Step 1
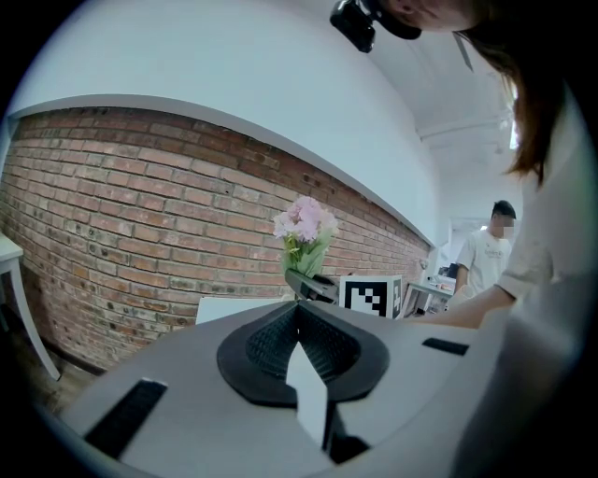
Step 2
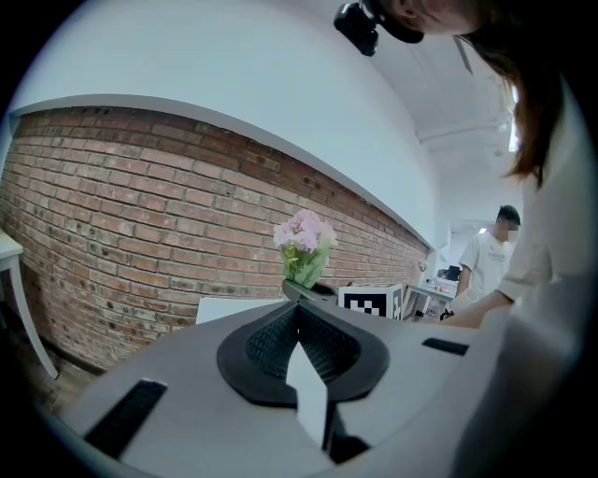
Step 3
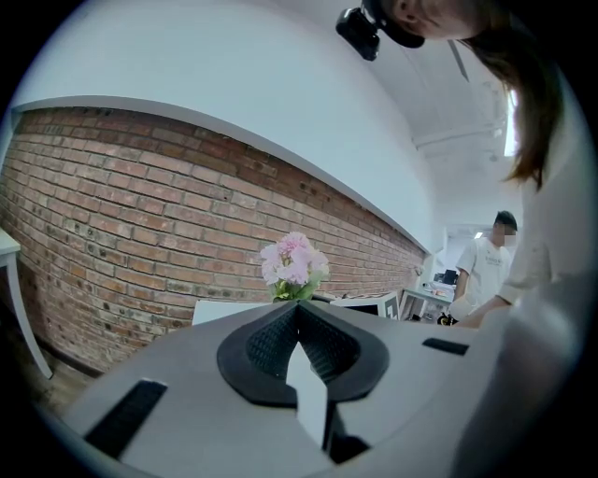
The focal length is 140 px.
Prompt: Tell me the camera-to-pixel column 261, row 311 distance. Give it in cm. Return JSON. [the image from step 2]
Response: {"answer_cm": 9.1}

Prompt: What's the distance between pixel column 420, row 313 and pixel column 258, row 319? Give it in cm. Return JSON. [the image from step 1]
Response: {"answer_cm": 348.7}

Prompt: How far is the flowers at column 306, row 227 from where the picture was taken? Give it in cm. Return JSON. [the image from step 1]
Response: {"answer_cm": 23.9}

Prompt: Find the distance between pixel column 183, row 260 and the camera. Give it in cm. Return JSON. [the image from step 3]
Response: {"answer_cm": 45.9}

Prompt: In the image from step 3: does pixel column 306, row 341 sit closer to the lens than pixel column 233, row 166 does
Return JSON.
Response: {"answer": true}

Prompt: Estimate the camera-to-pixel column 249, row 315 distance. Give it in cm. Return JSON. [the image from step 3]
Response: {"answer_cm": 8.5}

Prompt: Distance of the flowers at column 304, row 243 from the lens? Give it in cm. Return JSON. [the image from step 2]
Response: {"answer_cm": 23.5}

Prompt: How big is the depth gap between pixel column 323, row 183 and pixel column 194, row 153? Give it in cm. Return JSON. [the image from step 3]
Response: {"answer_cm": 34.4}

